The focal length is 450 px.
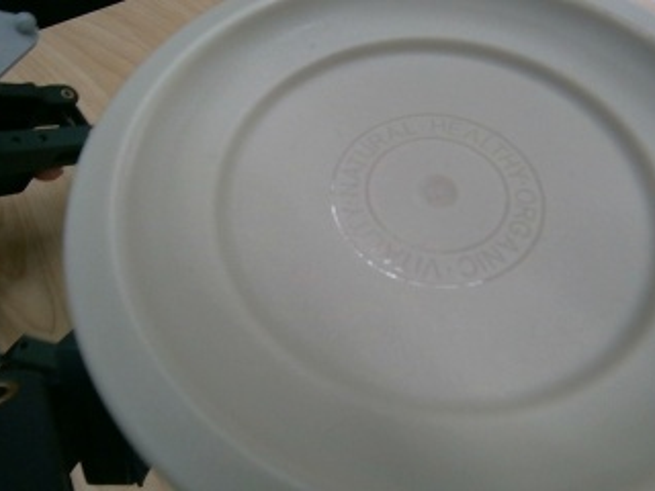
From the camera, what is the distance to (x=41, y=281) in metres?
0.227

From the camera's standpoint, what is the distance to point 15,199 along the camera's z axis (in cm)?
26.0

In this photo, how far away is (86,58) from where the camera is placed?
0.342 meters

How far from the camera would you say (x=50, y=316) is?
215 millimetres

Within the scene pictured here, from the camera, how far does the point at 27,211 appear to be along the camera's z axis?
25.4cm

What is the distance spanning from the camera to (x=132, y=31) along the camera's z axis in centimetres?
36.3

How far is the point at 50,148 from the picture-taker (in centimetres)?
19.9

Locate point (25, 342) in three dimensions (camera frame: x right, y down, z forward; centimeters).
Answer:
(-10.5, 3.4, 16.2)

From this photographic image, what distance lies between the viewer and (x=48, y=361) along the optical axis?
154mm
